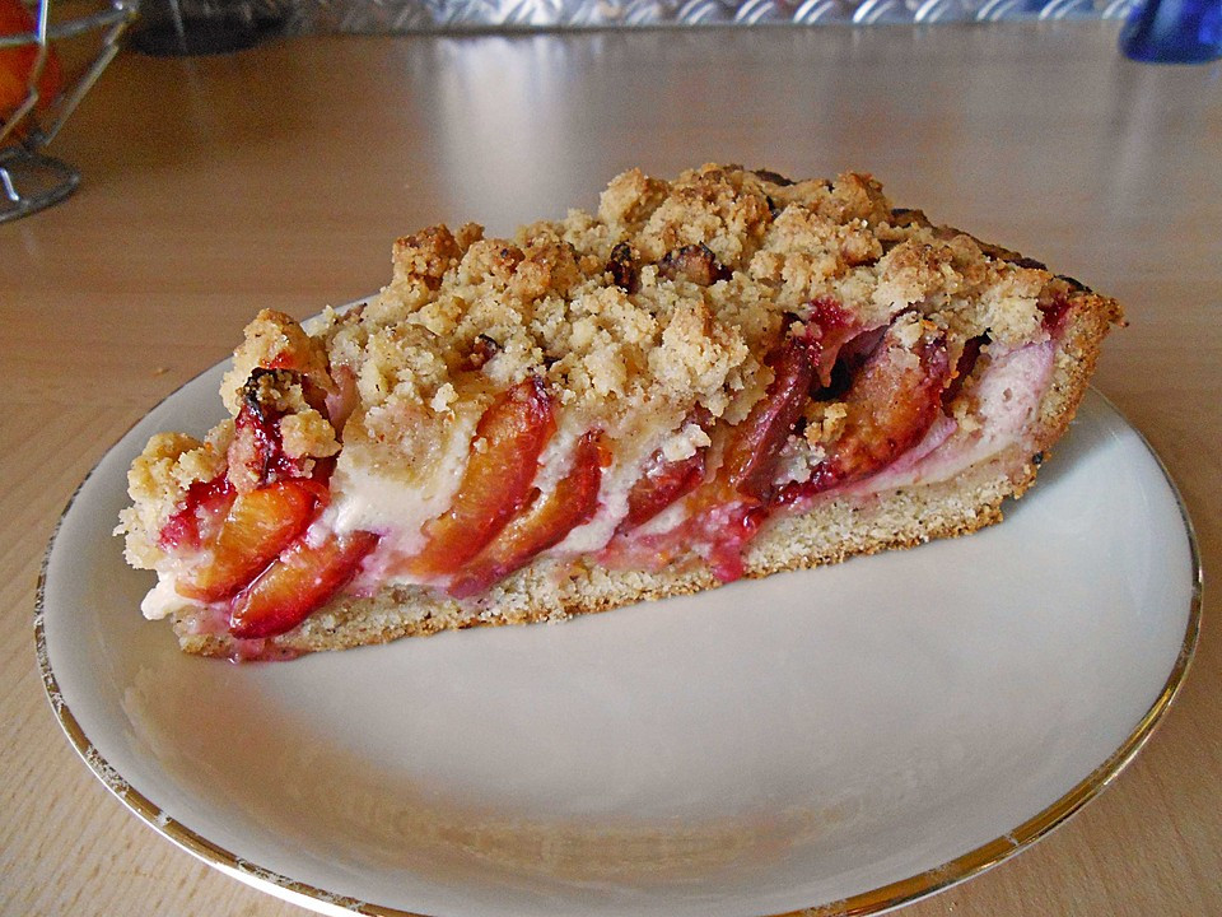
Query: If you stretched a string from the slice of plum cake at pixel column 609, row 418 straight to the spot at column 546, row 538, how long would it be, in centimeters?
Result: About 1.8 centimeters
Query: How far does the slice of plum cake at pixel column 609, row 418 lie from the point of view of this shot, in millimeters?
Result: About 174 millimeters
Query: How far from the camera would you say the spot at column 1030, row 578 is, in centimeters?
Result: About 18.3 centimeters
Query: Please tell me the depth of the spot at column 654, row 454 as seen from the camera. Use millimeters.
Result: About 179 millimeters
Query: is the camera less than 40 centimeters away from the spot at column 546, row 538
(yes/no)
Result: Yes
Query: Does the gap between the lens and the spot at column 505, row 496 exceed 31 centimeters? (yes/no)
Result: No
